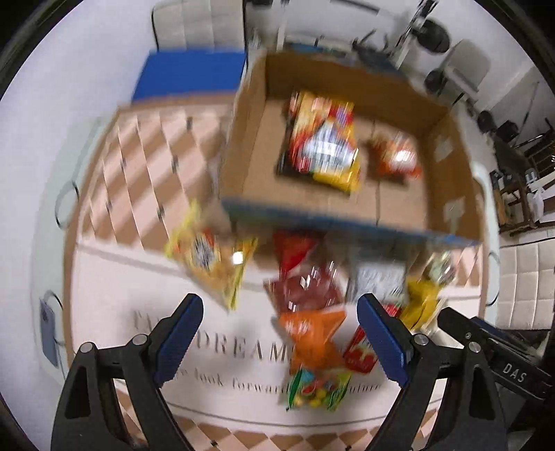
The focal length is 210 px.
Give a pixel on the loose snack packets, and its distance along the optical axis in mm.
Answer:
(305, 288), 272 mm

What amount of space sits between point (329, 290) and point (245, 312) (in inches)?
4.60

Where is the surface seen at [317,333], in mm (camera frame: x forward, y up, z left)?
(244, -122, -48)

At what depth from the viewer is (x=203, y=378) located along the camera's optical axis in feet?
0.805

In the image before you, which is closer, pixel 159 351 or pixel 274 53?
pixel 159 351

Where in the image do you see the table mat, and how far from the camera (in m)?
[138,156], 0.285 m

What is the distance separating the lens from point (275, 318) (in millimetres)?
271

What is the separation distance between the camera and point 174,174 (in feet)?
0.924

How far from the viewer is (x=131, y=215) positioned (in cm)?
28.5

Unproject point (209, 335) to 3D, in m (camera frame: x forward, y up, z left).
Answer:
(0.259, -0.138, 0.096)

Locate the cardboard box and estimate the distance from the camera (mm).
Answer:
[242,139], 251 mm

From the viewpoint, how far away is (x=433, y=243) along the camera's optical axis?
0.229 m

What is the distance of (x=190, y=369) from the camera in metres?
0.246

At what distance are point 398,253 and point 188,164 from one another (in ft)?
1.129

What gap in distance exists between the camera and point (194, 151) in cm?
28.9

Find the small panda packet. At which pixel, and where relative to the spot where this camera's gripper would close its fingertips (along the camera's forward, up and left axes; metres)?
(397, 156), offset (0.144, 0.157, -0.182)

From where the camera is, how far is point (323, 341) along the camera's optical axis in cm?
24.3

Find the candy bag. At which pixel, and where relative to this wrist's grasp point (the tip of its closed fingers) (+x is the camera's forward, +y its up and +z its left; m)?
(317, 385), offset (0.103, -0.169, -0.053)

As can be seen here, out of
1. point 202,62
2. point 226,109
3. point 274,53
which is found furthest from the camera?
point 202,62

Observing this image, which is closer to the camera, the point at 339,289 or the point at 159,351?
the point at 159,351

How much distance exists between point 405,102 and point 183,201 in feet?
1.312

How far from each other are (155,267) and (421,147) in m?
0.522

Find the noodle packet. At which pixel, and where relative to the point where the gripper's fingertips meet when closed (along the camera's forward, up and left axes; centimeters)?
(322, 139), offset (14.9, 17.4, -6.3)
